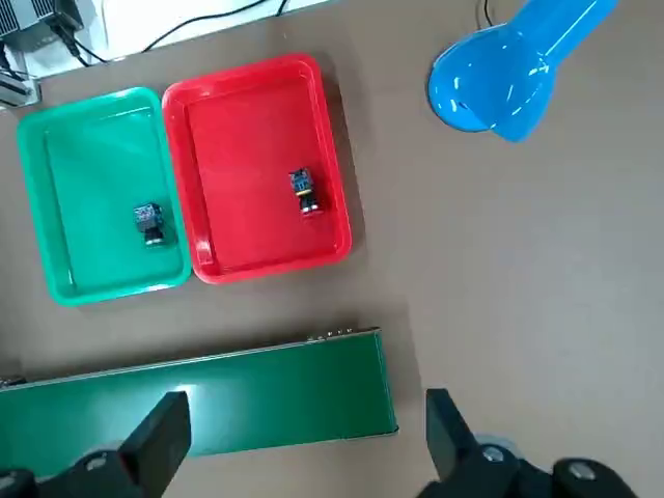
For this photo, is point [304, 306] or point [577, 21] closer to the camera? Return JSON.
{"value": "point [577, 21]"}

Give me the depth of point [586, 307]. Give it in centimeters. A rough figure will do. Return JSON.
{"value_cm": 62}

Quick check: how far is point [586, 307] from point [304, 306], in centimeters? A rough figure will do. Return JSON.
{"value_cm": 45}

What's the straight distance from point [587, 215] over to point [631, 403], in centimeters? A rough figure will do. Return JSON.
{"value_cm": 30}

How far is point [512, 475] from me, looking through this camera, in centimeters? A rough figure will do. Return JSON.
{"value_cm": 9}

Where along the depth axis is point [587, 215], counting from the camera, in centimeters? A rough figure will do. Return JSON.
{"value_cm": 62}

